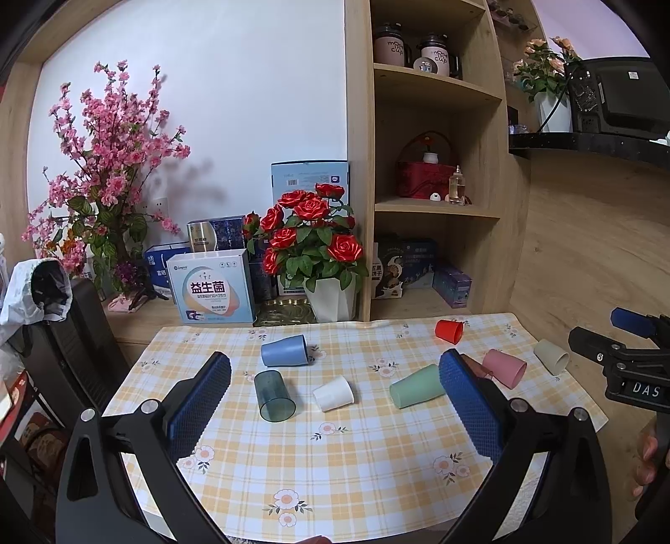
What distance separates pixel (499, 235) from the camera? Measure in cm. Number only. 68
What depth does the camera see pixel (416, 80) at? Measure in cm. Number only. 53
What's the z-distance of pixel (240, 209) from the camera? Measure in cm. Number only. 96
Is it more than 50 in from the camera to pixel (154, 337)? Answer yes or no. no
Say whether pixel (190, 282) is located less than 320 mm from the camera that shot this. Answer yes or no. no
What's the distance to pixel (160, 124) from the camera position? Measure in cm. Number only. 77
